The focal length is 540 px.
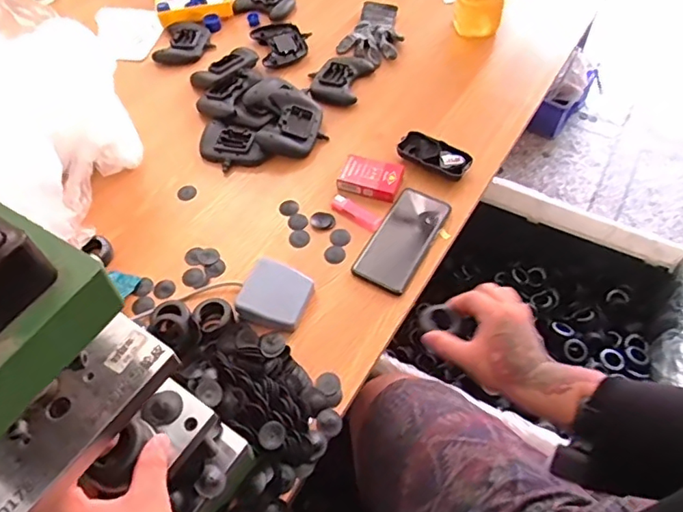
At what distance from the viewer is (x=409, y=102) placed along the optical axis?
1.116m

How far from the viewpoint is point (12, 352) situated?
0.246 meters

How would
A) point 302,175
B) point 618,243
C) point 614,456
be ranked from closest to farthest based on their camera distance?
point 614,456
point 302,175
point 618,243

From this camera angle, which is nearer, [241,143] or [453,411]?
[453,411]

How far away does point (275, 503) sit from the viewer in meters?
0.565

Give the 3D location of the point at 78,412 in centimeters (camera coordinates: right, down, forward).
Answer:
(-17.0, 10.0, 35.3)

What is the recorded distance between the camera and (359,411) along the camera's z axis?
2.778ft

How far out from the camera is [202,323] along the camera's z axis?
67.5 centimetres

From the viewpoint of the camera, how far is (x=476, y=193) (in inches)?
31.52

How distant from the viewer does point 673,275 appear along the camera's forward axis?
112.4cm

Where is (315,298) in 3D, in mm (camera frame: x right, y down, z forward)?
(-34, 54, 708)

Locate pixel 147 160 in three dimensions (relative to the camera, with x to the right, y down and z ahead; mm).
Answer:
(-309, -153, 853)

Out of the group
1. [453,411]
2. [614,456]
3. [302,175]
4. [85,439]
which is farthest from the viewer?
[302,175]

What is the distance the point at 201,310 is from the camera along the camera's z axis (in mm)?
680

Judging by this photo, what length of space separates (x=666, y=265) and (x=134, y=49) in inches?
46.43

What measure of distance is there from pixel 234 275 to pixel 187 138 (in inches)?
11.38

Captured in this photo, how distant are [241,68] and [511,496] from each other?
0.757 m

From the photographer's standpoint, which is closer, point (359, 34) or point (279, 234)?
point (279, 234)

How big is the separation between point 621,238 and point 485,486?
715mm

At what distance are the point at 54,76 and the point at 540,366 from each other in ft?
2.406

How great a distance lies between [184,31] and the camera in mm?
1023

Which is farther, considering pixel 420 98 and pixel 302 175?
pixel 420 98

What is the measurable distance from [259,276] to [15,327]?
17.33 inches
